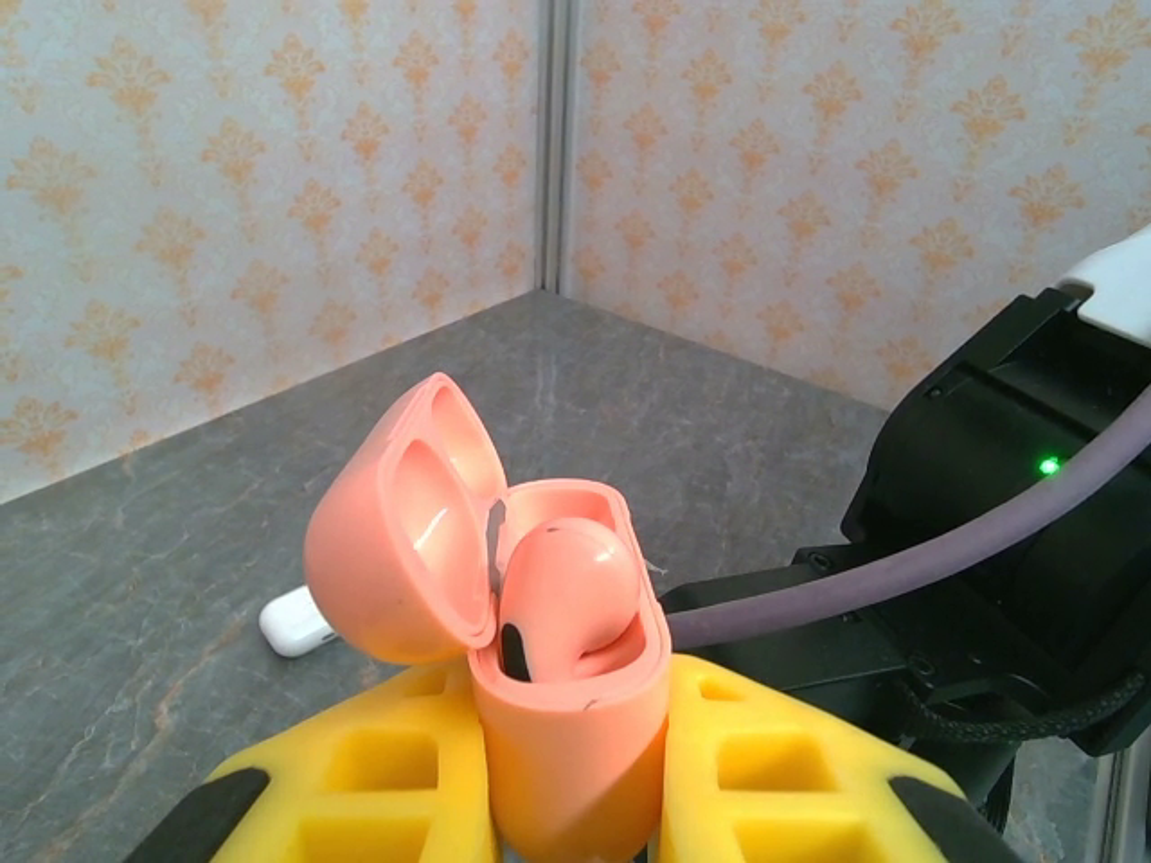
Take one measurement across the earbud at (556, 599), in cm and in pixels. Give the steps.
Actual size ≈ 1.4 cm
Edge pixels: (503, 592), (634, 611)
Size in the image = √((634 - 503)² + (611 - 592)²) = 132 px
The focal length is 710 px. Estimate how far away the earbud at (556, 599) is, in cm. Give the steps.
Depth = focal length × actual size / size in the image = 710 × 1.4 / 132 = 7.5 cm
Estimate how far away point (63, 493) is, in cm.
55.9
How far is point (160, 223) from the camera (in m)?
0.59
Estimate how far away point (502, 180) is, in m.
0.89
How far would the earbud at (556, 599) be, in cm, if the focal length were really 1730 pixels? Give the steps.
Depth = focal length × actual size / size in the image = 1730 × 1.4 / 132 = 18.3 cm
